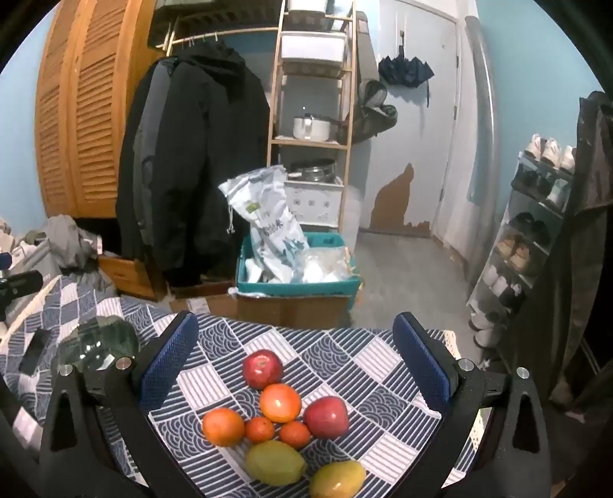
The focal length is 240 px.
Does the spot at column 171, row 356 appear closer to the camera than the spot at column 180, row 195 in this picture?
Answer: yes
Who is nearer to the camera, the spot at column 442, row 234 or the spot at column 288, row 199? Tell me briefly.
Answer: The spot at column 288, row 199, I think.
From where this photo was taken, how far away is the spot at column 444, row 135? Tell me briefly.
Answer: Maybe 1.391 m.
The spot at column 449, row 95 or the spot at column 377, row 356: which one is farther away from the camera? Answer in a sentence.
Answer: The spot at column 449, row 95 is deeper.
